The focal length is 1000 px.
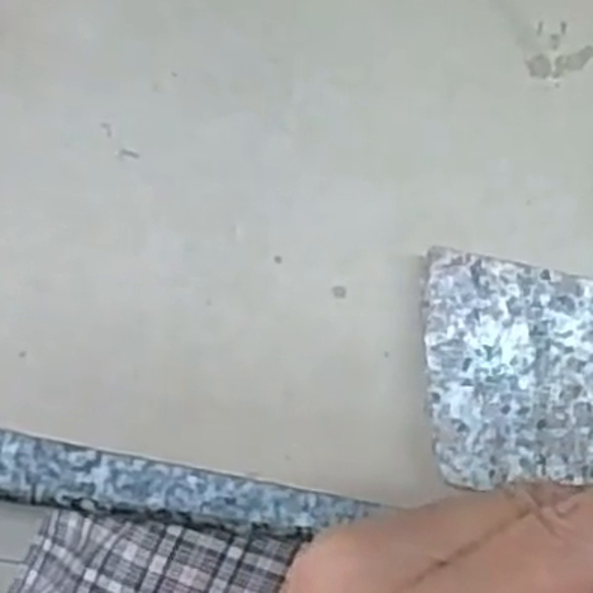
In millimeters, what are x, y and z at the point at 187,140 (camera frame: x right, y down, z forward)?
(-29, -43, 289)

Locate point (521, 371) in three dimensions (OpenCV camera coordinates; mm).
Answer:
(58, 19, 254)

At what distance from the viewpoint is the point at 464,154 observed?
282 mm

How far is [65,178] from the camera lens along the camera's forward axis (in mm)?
289

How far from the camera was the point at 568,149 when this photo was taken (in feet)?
0.92

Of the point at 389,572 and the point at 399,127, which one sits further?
the point at 399,127

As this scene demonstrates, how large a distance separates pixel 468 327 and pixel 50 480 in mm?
124

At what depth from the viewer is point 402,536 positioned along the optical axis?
0.18m

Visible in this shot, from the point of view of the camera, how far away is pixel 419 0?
0.29 meters

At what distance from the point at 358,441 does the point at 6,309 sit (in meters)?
0.10

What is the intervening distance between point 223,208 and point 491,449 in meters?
0.10

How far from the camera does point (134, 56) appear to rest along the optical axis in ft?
0.97

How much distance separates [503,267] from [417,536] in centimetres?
9.7

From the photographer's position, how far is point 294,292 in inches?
11.09

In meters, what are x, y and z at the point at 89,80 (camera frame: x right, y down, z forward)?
(-0.056, -0.059, 0.295)

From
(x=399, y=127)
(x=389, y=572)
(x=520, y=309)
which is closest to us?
(x=389, y=572)

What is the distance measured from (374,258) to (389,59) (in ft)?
0.19

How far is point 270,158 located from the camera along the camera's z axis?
0.941ft

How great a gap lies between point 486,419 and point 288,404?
5.7 centimetres

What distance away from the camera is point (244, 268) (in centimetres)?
28.3

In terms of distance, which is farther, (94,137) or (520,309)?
(94,137)

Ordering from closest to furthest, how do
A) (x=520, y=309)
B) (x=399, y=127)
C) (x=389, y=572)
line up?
(x=389, y=572) → (x=520, y=309) → (x=399, y=127)

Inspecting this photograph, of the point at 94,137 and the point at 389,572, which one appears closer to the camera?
the point at 389,572
